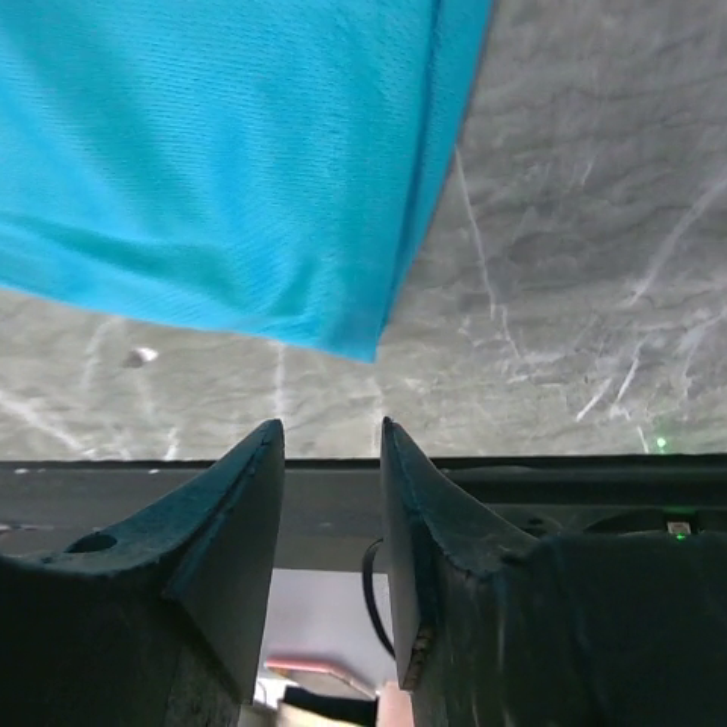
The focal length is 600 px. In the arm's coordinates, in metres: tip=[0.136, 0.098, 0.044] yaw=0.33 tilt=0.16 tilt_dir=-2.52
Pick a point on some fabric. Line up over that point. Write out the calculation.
Fabric: pixel (212, 165)
Going straight down, the gripper lands at: (352, 328)
Error right in the image ≈ -0.032 m
Error up in the image ≈ 0.050 m
Image right, in the arm's axes = (cos(yaw), sin(yaw)) = (cos(0.33), sin(0.33)) = (0.946, 0.324)
Image up, in the arm's axes = (-sin(yaw), cos(yaw)) = (-0.324, 0.946)
Move = error right × image right + error up × image up = -0.032 × (0.946, 0.324) + 0.050 × (-0.324, 0.946) = (-0.046, 0.037) m
Target = tip + move = (0.136, 0.098) + (-0.046, 0.037) = (0.090, 0.135) m
Distance to move = √((-0.046)² + 0.037²) = 0.059 m
Already lined up (within 0.02 m)? 0.059 ≥ 0.02, so no
